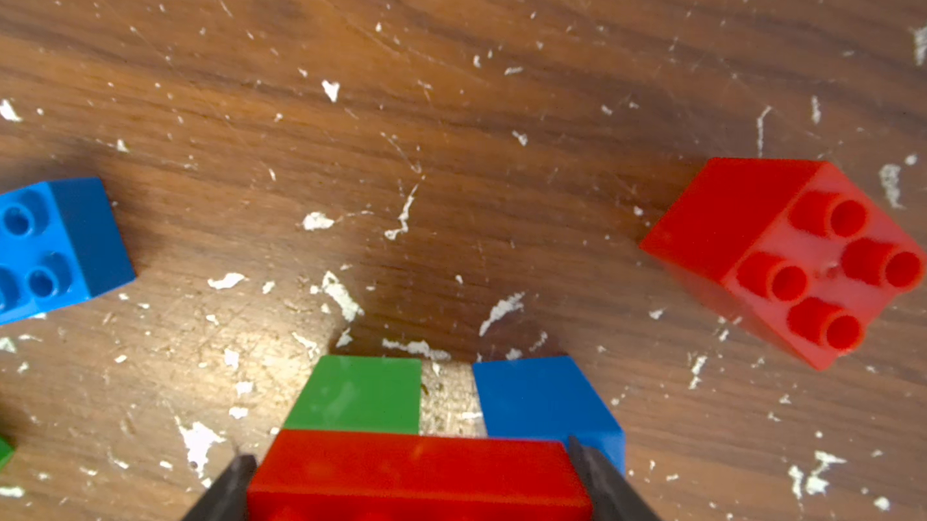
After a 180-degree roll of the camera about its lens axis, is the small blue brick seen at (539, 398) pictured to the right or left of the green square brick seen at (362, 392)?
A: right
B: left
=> B
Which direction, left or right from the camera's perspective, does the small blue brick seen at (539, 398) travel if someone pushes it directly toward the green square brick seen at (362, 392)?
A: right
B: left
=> B
